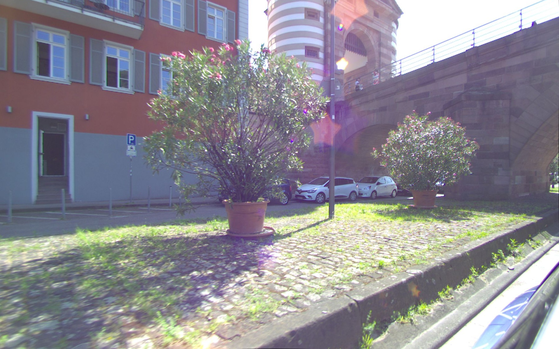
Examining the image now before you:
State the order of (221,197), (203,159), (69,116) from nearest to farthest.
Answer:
1. (221,197)
2. (203,159)
3. (69,116)

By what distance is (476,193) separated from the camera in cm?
1252

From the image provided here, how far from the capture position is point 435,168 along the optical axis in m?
8.47

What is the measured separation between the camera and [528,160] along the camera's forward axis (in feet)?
43.6

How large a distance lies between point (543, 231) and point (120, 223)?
37.1 feet

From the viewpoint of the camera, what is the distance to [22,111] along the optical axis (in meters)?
12.2

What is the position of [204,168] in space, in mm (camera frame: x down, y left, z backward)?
(-40, 1083, -4418)

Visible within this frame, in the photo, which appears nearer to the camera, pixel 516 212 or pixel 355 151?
pixel 516 212

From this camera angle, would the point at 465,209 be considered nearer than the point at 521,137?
Yes

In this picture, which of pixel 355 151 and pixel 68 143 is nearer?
pixel 68 143

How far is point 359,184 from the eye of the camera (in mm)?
18980

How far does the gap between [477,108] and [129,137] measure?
15.5m

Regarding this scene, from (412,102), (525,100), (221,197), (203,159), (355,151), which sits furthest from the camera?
(355,151)

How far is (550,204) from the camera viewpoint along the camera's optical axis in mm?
9980

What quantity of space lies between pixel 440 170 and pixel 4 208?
1543 cm

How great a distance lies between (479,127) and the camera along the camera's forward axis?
12.5 metres

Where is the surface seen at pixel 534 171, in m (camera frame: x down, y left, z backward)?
(0.01, -12.95, -14.48)

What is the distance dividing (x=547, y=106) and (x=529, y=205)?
15.6 ft

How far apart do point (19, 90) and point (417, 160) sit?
15.8m

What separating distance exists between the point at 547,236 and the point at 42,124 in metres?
18.7

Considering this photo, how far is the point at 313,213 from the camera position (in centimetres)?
810

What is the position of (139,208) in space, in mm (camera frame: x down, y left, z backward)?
(1582, 5940, -12579)

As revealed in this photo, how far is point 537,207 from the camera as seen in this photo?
9.00m
